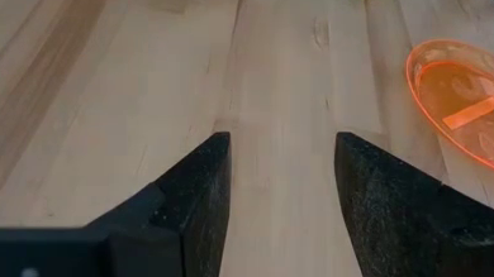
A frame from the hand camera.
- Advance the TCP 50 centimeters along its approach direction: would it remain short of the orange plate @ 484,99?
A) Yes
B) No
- B
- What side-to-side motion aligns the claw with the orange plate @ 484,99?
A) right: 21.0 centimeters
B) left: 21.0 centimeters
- A
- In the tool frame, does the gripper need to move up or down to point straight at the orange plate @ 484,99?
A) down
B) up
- A
